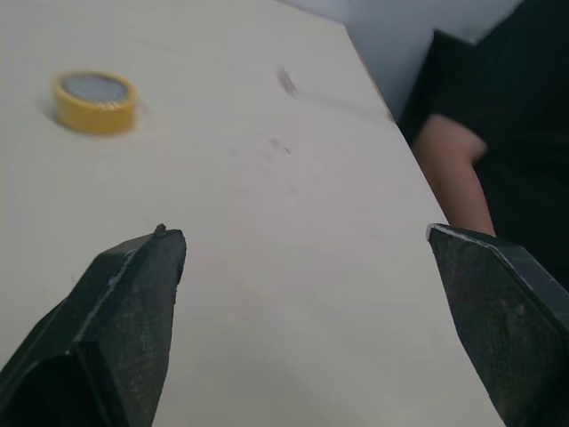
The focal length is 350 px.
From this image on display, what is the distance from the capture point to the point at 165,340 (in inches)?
3.23

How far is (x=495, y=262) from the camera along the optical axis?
7.0 cm

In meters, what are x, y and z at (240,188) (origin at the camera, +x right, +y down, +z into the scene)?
(-0.029, -0.018, 0.217)

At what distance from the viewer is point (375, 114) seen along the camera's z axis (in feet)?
1.305

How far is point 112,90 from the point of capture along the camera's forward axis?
0.733ft

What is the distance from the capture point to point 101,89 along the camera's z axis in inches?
8.68

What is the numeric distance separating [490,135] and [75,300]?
1.806 ft

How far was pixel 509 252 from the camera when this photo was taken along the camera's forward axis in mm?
70

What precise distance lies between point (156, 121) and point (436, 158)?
0.417 meters

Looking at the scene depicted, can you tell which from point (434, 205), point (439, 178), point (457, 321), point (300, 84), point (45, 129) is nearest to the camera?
point (457, 321)

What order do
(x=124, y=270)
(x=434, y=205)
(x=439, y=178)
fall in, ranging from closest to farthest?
(x=124, y=270) < (x=434, y=205) < (x=439, y=178)

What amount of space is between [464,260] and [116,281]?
0.246ft

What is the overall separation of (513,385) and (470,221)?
0.435 m

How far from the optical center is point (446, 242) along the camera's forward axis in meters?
0.090

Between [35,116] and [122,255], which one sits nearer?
[122,255]

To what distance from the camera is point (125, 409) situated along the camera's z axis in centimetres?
6.0

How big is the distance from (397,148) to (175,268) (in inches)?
11.70

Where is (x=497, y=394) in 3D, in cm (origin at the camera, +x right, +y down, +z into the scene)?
(4.3, 3.6, 7.1)

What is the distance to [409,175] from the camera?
1.000 ft

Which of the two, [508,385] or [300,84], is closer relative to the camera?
[508,385]

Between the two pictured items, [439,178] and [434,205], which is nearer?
[434,205]

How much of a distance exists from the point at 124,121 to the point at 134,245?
168mm

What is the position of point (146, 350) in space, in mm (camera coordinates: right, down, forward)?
(-28, 26, 69)
